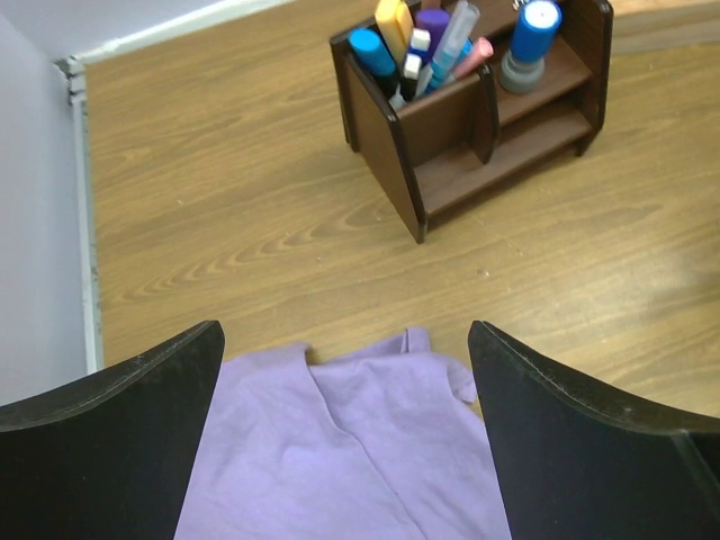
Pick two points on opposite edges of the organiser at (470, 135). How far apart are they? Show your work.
True size ≈ 22.8 cm
Opposite edges: (345, 138), (605, 93)
Size in pixels = √((605 − 345)² + (138 − 93)²) = 264 px
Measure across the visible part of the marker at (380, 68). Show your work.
True size ≈ 5.1 cm
Opposite edges: (357, 30), (395, 91)
Size in pixels = √((395 − 357)² + (91 − 30)²) = 72 px
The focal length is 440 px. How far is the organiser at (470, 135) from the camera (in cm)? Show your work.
Distance = focal length × true size ÷ size in pixels = 440 × 22.8 ÷ 264 = 38.0 cm
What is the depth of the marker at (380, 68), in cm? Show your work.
Distance = focal length × true size ÷ size in pixels = 440 × 5.1 ÷ 72 = 31.2 cm
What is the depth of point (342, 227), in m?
0.43
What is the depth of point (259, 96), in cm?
49.1
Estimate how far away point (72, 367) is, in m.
0.43
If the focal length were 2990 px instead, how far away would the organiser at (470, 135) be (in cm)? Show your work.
Distance = focal length × true size ÷ size in pixels = 2990 × 22.8 ÷ 264 = 258.2 cm
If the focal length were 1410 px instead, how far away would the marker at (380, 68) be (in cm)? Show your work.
Distance = focal length × true size ÷ size in pixels = 1410 × 5.1 ÷ 72 = 99.9 cm
